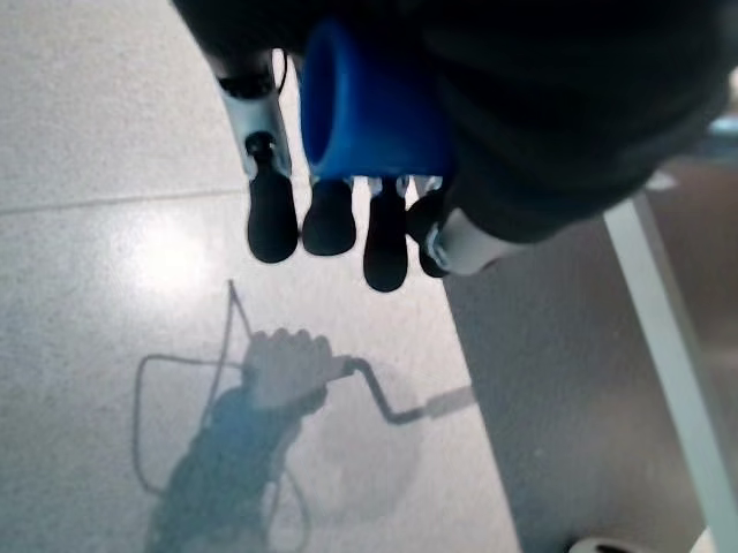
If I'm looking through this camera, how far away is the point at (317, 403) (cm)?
around 36.7 cm
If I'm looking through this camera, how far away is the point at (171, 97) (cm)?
around 38.2 cm
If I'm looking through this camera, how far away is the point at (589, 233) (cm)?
around 59.9 cm
